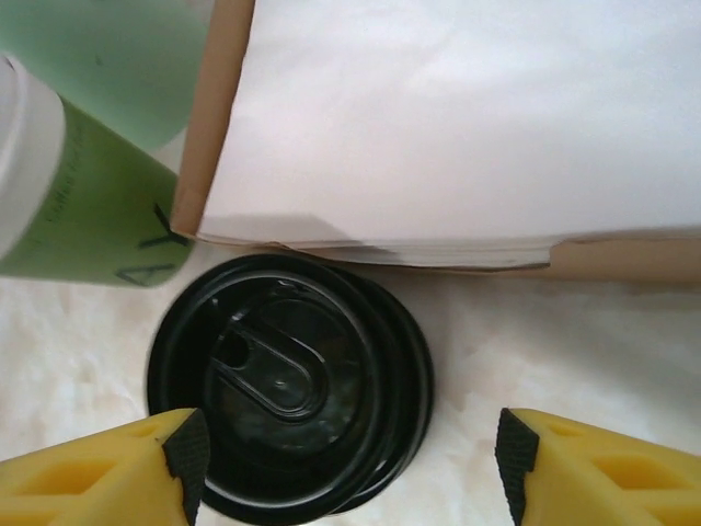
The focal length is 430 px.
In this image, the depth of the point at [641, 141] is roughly 12.1 cm.
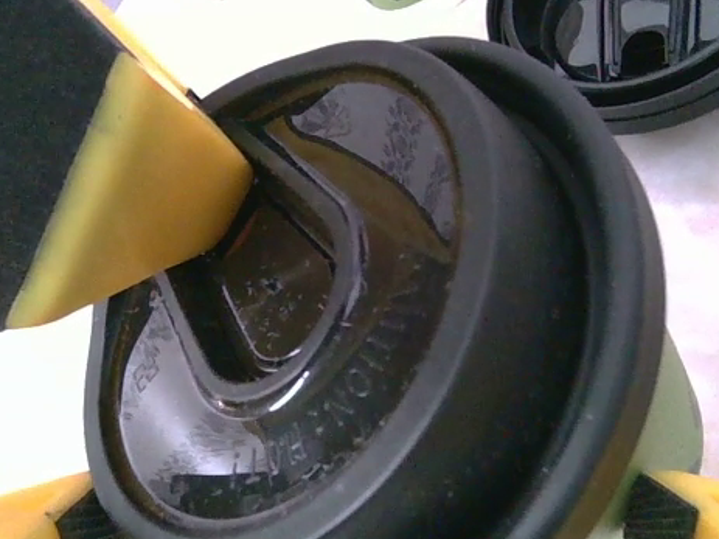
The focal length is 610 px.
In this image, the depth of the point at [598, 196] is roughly 6.7 cm.
